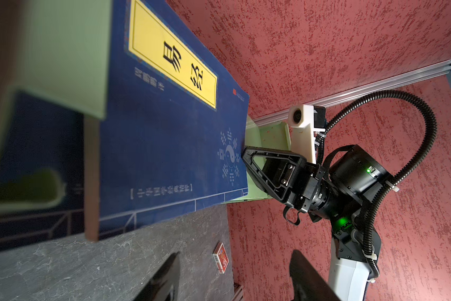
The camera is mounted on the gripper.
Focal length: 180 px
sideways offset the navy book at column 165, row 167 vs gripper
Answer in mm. left: 41 millimeters
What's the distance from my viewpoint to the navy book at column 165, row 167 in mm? around 109 millimeters
